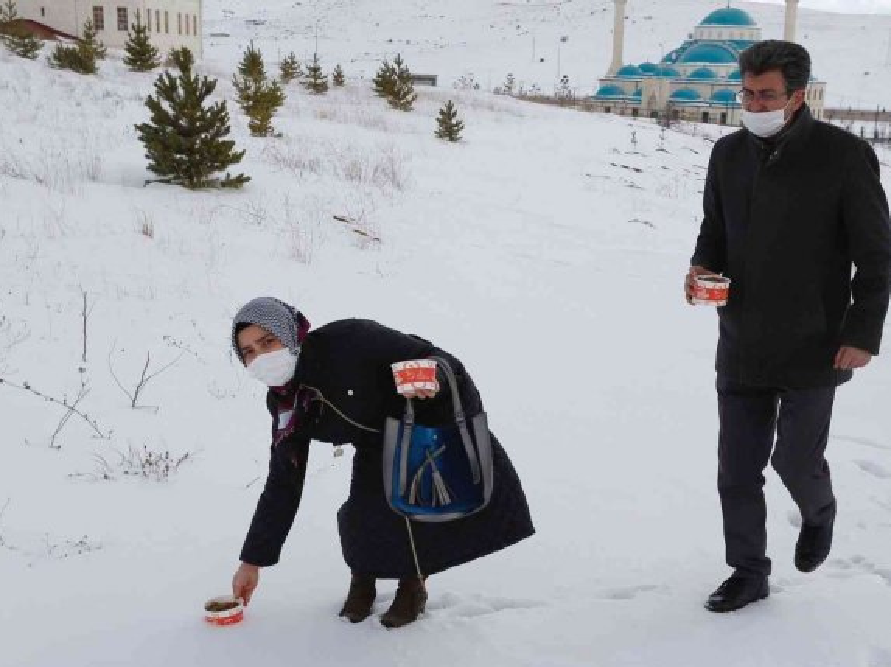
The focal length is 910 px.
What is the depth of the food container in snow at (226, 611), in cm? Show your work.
Edges: (204, 611), (243, 611)
Physical span ≈ 13.4 cm
Apparent span = 243 − 204 = 39 px
Distance from the camera = focal length × physical span ÷ apparent span = 910 × 13.4 ÷ 39 = 312.7 cm
